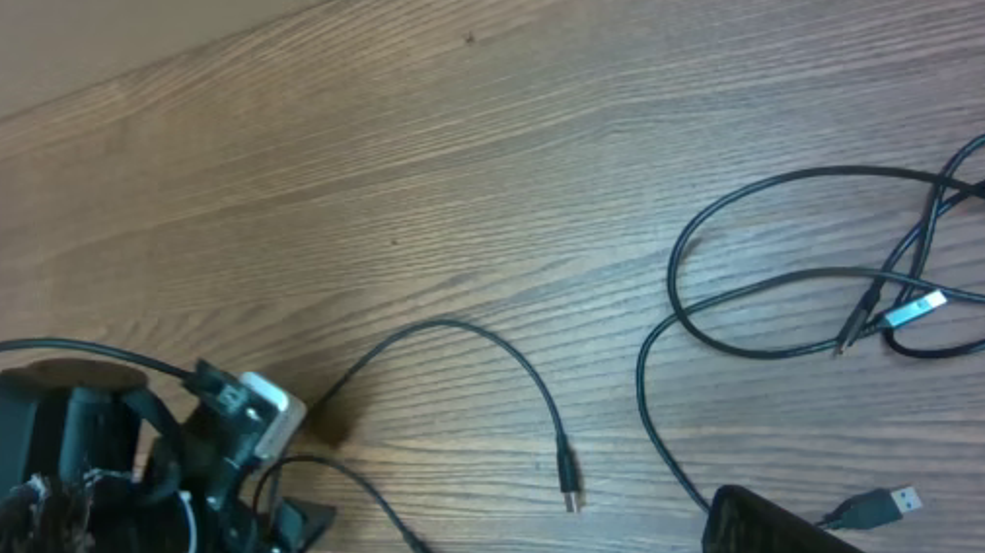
Question: Robot, how far forward along the approach axis is the small plug at [876, 509] from your fingertips? [m]
Answer: 0.199

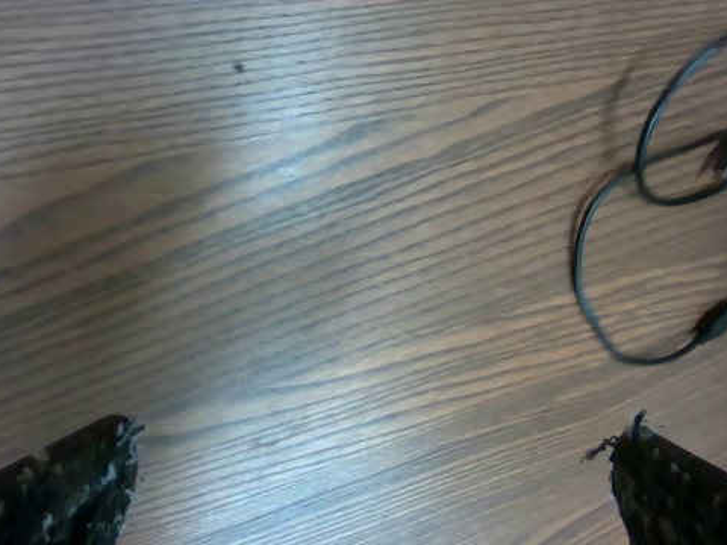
Question: Robot, how far forward along the approach axis is the small plug at [718, 318] from your fingertips? [m]
Answer: 0.223

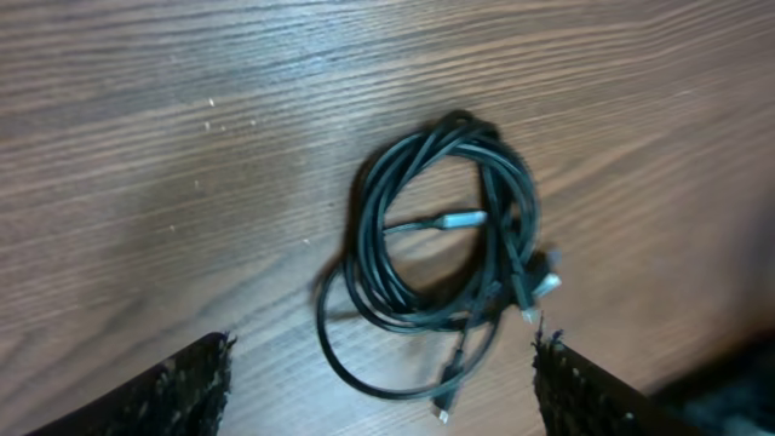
Question: Robot, how far forward along the approach axis is the small plug at [442, 400] from your fingertips? [m]
Answer: 0.108

